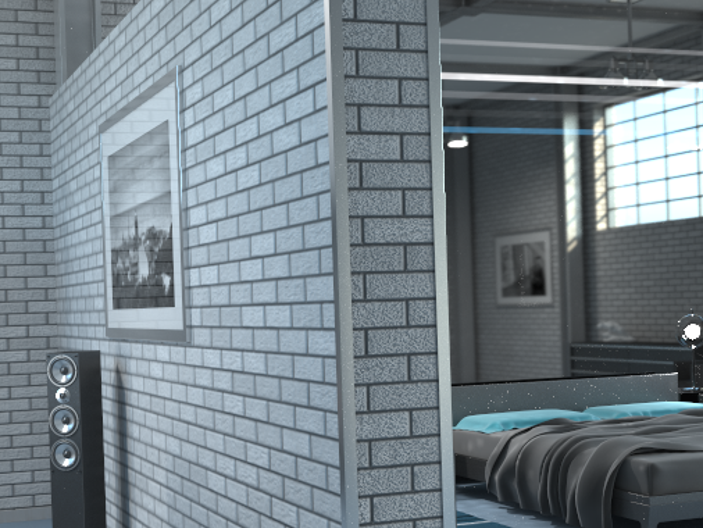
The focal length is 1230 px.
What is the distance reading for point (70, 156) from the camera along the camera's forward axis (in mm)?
6718

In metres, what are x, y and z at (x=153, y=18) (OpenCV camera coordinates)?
(-0.79, -0.97, 4.89)

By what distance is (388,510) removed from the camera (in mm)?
3171

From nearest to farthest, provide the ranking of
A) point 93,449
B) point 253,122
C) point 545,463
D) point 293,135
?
point 293,135 → point 253,122 → point 93,449 → point 545,463

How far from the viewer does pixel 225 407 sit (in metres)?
4.10

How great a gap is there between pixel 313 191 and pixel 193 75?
1248mm

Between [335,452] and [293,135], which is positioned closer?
[335,452]

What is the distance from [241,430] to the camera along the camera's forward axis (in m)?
3.95

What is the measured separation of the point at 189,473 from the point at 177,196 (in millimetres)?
1031

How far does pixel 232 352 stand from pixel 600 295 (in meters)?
5.04

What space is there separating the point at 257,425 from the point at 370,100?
1.14 meters

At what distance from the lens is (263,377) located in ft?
12.2

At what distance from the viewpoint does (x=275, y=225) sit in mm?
3591

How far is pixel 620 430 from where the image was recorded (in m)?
6.83

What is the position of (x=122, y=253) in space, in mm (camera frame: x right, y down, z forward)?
(-1019, -46, 5456)

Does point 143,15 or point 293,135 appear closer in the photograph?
point 293,135

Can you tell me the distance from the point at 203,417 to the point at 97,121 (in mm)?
2162

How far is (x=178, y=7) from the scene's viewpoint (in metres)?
4.54

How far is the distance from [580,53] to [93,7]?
337 cm

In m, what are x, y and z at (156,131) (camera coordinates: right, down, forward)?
(-0.77, -0.52, 4.83)

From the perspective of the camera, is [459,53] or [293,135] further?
[459,53]

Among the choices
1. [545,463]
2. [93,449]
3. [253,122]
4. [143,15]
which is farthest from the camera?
[545,463]

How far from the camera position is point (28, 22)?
7.31 m
